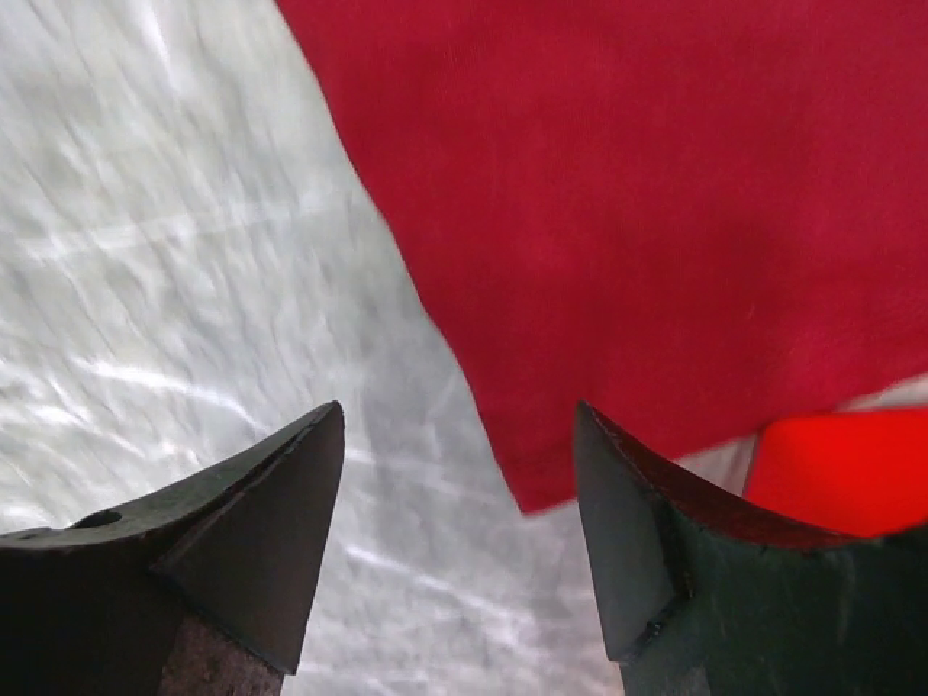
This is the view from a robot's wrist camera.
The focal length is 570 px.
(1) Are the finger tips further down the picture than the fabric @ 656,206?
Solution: yes
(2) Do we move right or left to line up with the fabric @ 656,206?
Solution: right
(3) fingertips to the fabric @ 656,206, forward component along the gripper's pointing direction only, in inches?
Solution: around 1.3 in
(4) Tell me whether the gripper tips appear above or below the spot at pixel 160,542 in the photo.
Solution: above
